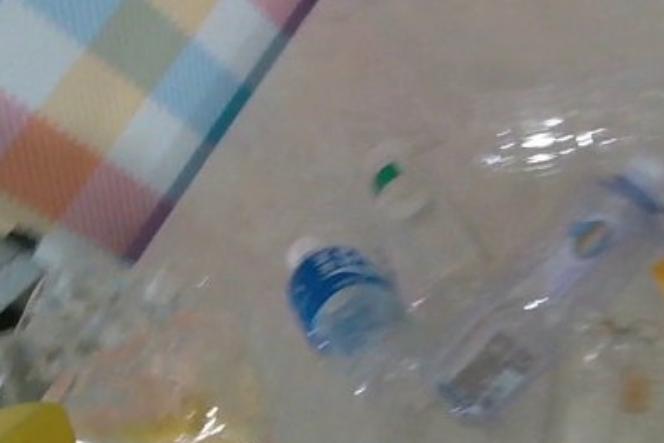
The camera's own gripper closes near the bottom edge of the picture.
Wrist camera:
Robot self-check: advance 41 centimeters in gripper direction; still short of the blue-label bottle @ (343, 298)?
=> No
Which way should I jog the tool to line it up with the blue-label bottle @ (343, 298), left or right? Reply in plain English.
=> To grasp the blue-label bottle @ (343, 298), the jaws have to slide left.
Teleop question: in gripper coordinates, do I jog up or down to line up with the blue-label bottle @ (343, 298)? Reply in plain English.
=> To aim directly at the blue-label bottle @ (343, 298), the end effector must shift, in its own frame, down.
